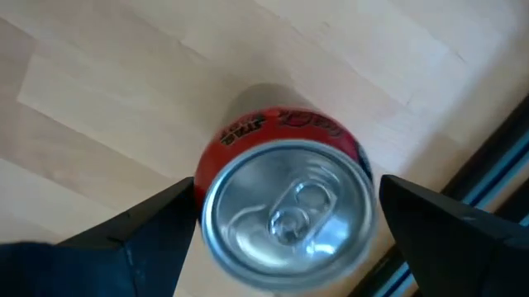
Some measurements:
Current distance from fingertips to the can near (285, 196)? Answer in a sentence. The can near (285, 196) is located 17 mm from the end effector's fingertips.
